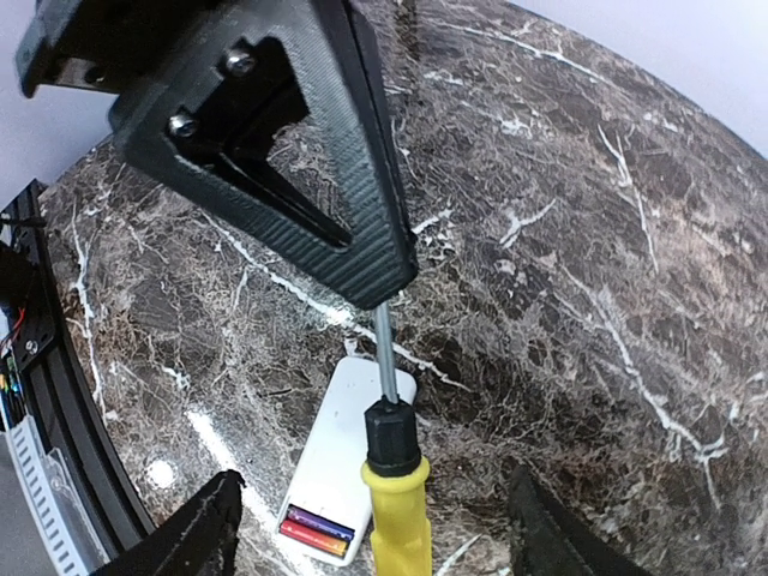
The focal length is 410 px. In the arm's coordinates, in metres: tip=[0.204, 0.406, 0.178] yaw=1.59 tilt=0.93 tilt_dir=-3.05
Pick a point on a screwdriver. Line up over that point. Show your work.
Screwdriver: at (396, 468)
Spot straight below the gripper: (377, 496)
Offset right in the image ≈ 0.005 m
Offset up in the image ≈ 0.008 m
Image right, in the arm's axes = (cos(yaw), sin(yaw)) = (cos(1.59), sin(1.59)) = (-0.019, 1.000)
Image up, in the arm's axes = (-sin(yaw), cos(yaw)) = (-1.000, -0.019)
Move = offset right · image right + offset up · image up = 0.005 · (-0.019, 1.000) + 0.008 · (-1.000, -0.019) = (-0.008, 0.005) m
New position = tip + move = (0.204, 0.406) + (-0.008, 0.005) = (0.196, 0.411) m
Length of the move = √((-0.008)² + 0.005²) = 0.009 m
Lined up before the move (within 0.02 m)? 0.009 < 0.02, so yes
